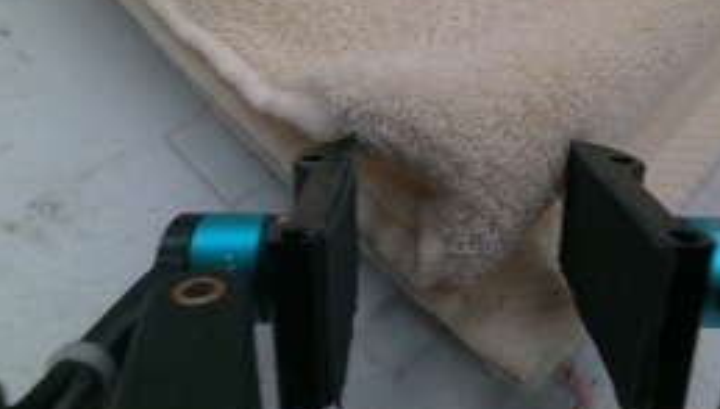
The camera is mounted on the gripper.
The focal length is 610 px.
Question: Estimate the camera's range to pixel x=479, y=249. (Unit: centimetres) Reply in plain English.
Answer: Pixel x=479, y=249 sits 9.0 centimetres from the camera.

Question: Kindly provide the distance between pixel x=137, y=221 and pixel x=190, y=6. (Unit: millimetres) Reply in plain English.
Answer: The vector from pixel x=137, y=221 to pixel x=190, y=6 has a length of 43 millimetres.

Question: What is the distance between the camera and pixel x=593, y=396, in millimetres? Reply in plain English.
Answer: Pixel x=593, y=396 appears at a camera distance of 106 millimetres.

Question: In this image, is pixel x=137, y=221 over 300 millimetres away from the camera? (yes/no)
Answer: No

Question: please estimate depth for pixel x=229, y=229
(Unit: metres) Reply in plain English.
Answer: Along the camera's viewing axis, pixel x=229, y=229 is 0.081 metres out.

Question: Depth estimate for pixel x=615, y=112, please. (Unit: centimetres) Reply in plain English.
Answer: Measured from the camera, pixel x=615, y=112 is 10.3 centimetres away.

